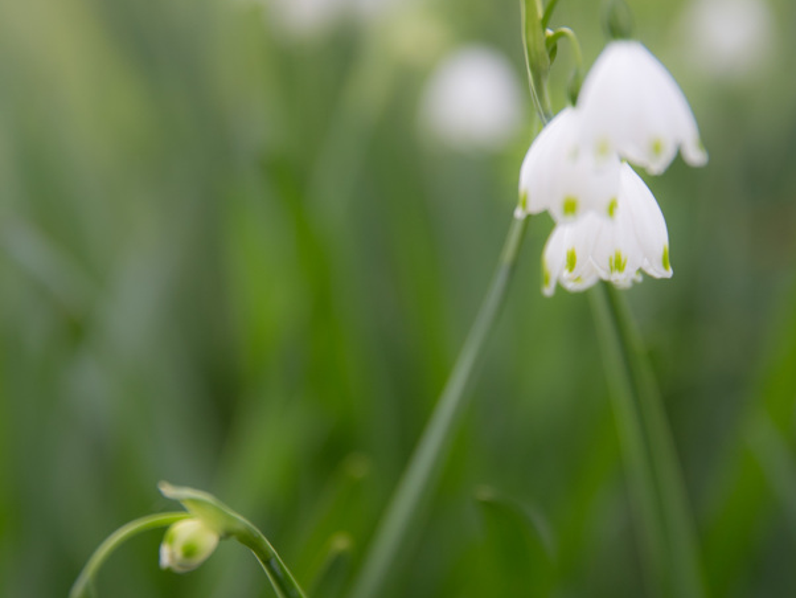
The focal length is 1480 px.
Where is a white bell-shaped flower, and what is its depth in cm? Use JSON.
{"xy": [636, 110], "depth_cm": 20.4}
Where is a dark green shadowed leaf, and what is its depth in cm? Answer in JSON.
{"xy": [790, 377], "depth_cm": 30.8}
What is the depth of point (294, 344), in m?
0.346
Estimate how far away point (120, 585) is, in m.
0.319
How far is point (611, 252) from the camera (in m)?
0.212
